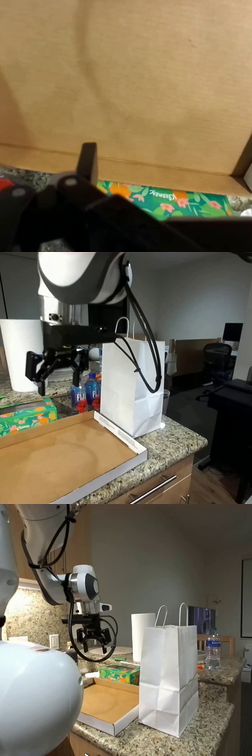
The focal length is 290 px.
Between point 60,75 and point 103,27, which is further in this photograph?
point 60,75

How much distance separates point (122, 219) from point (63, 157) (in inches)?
13.44

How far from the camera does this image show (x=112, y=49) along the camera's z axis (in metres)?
0.352

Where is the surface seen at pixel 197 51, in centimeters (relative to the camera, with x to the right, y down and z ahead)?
(8.6, -9.0, 35.5)

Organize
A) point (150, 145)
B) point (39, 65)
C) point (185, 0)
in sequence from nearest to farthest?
point (185, 0), point (39, 65), point (150, 145)

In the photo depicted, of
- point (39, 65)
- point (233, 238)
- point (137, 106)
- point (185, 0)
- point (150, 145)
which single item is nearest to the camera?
point (233, 238)

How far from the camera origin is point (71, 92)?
1.246ft

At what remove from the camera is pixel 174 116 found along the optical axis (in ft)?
1.317

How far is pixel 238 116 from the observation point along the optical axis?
15.86 inches

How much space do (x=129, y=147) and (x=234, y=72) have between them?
0.173 meters

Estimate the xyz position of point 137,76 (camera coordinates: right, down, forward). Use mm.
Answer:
(14, -62, 371)

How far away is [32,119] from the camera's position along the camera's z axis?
0.400 metres

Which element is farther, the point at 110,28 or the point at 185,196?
the point at 185,196

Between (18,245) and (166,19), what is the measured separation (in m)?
0.305

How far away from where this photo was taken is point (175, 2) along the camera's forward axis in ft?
1.066

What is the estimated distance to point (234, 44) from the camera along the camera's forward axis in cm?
35.1

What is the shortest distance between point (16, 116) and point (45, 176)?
0.113 metres

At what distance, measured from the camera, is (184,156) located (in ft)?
1.426

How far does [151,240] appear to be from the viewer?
7.8 centimetres

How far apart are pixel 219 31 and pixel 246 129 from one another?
14.7cm

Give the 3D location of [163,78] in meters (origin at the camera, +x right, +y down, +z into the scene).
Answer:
(0.048, -0.060, 0.372)

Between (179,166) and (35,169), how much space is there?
0.687 ft

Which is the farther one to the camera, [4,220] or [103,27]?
[103,27]
